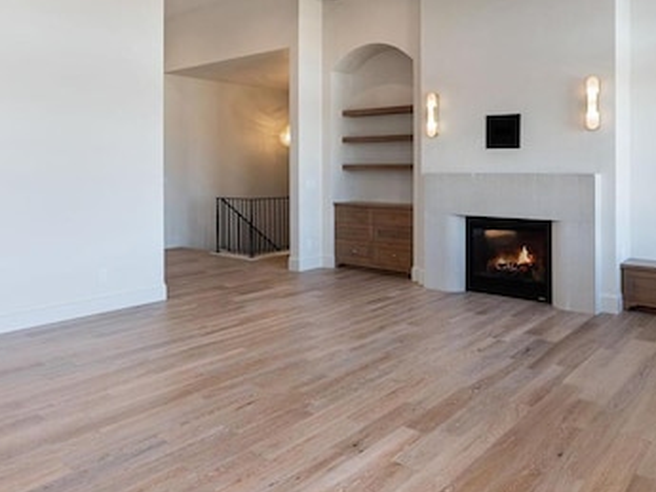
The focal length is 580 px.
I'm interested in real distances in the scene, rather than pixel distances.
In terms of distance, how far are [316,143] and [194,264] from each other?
8.24ft

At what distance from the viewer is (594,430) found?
303cm

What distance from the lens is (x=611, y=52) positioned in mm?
5271

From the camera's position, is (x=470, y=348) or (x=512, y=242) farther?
(x=512, y=242)

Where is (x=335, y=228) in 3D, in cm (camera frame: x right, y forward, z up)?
(11, 808, 26)

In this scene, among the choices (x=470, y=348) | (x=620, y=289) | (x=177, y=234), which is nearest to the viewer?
(x=470, y=348)

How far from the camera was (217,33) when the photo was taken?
8446mm

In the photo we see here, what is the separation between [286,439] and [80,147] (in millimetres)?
3577

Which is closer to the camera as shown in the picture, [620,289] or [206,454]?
[206,454]

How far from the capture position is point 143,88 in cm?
568

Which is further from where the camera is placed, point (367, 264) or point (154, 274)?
point (367, 264)

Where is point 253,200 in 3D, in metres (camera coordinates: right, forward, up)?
(-1.39, 10.85, 0.89)

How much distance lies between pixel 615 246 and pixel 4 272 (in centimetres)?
542

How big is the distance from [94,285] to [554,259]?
14.5 ft

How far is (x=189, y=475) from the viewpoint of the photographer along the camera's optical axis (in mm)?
2624

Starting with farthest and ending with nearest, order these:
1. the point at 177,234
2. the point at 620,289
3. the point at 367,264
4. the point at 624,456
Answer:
the point at 177,234 → the point at 367,264 → the point at 620,289 → the point at 624,456

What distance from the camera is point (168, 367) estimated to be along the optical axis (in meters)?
4.02

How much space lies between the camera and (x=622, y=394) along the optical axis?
3499 millimetres

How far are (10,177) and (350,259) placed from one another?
14.3ft

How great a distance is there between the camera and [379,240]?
7571 mm

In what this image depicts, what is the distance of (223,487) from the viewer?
2523 millimetres

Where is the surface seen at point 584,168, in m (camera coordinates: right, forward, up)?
(2.49, 5.53, 0.77)

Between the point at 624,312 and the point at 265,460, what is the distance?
4.06 m
